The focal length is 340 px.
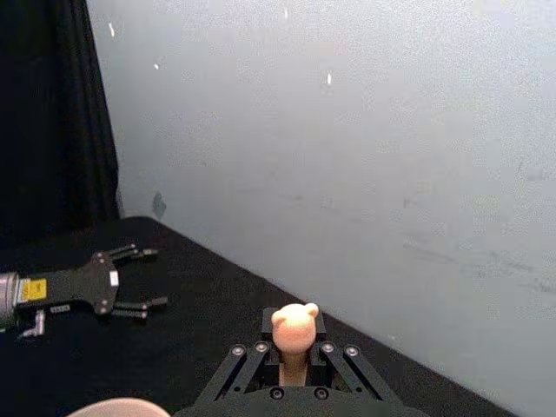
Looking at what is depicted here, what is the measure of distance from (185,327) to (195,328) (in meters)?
0.015

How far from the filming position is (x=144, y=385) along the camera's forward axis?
16.74 inches

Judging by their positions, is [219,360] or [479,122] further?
[219,360]

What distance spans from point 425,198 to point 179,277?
1.503 feet

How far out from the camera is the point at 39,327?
13.54 inches

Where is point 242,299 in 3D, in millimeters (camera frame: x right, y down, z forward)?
(-57, 156, 591)

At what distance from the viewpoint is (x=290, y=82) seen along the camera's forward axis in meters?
0.502

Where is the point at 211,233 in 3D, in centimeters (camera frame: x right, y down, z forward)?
(-14.0, 5.3, 74.5)

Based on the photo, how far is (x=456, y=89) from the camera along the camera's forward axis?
360 millimetres

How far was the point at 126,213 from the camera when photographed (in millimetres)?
1021

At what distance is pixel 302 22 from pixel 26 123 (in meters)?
0.770

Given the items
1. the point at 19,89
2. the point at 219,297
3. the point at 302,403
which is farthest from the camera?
the point at 19,89

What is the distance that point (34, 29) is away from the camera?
82.0cm

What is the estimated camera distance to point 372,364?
0.460 metres

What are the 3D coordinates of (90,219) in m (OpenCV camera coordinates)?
(-0.525, 0.030, 0.965)

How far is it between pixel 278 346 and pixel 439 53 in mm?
360

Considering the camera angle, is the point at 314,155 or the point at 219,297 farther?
the point at 219,297

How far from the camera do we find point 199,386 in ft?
1.397

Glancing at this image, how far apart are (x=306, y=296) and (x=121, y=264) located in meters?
0.309

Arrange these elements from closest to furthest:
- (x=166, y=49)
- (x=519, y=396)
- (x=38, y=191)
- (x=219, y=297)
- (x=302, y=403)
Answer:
(x=302, y=403) < (x=519, y=396) < (x=219, y=297) < (x=166, y=49) < (x=38, y=191)

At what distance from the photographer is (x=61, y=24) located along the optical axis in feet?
2.745

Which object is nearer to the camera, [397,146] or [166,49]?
[397,146]

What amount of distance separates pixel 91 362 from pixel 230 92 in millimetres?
463
